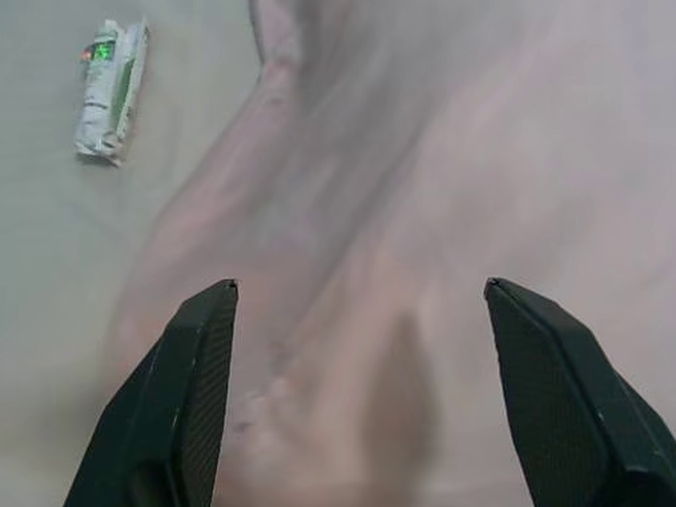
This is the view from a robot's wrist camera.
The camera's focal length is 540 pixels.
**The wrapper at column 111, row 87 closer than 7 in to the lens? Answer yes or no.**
No

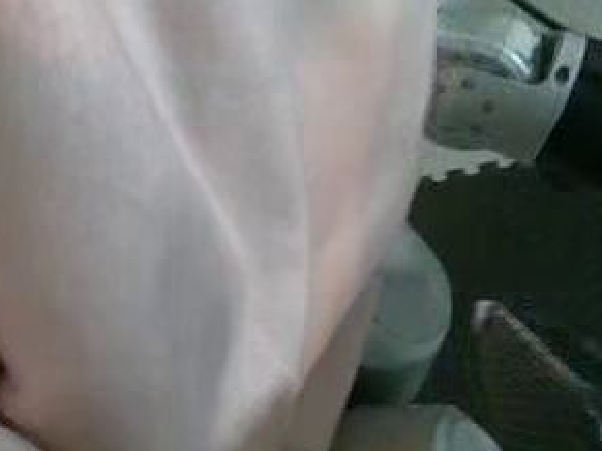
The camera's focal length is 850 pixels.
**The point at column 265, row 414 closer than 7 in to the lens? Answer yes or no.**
Yes

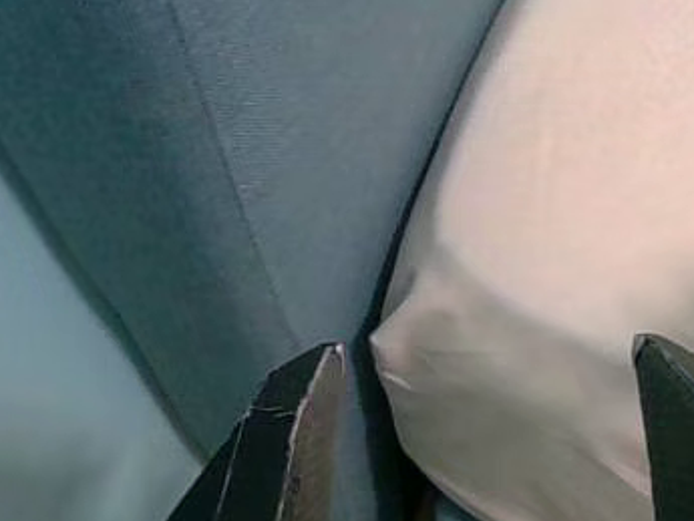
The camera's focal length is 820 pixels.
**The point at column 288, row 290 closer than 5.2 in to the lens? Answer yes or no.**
No

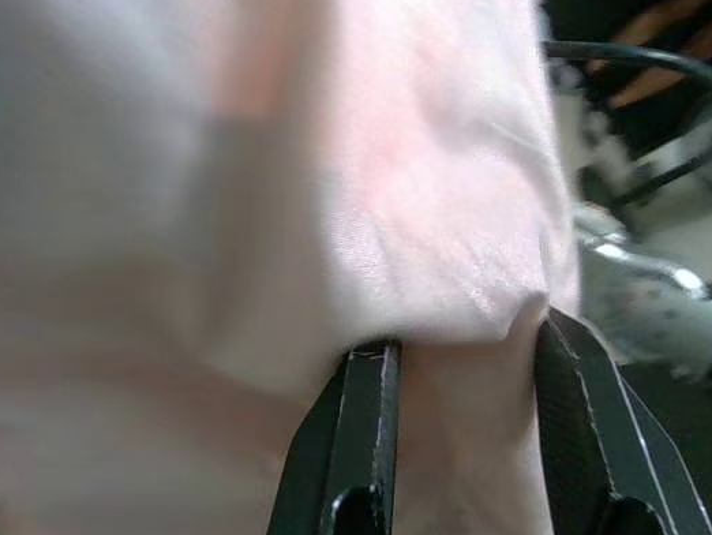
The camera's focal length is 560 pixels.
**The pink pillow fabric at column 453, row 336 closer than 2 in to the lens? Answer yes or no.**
No

